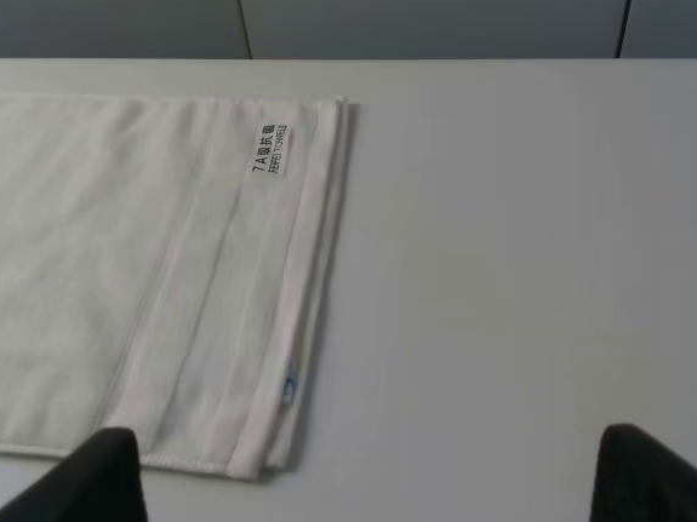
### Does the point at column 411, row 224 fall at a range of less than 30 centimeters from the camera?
No

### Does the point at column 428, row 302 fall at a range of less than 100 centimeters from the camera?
Yes

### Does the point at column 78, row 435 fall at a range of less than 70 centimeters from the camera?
Yes

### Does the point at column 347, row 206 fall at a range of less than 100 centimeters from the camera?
Yes

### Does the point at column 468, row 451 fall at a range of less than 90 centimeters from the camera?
Yes

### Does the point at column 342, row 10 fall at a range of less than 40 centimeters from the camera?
No

